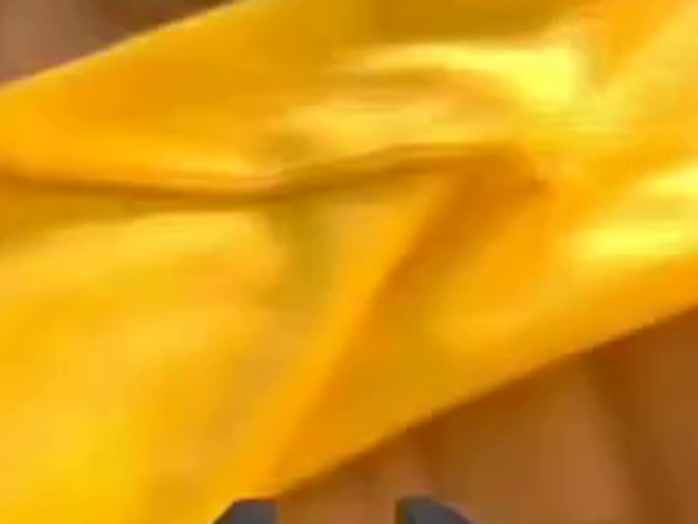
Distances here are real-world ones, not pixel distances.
distance from the point at (128, 193) to the point at (364, 386) is roughly 8 cm
Along the camera's viewing axis, the point at (485, 190) is 25 cm out.
The camera is separated from the point at (128, 193) by 25 cm.
As far as I can tell, the point at (364, 386) is 23 cm from the camera.
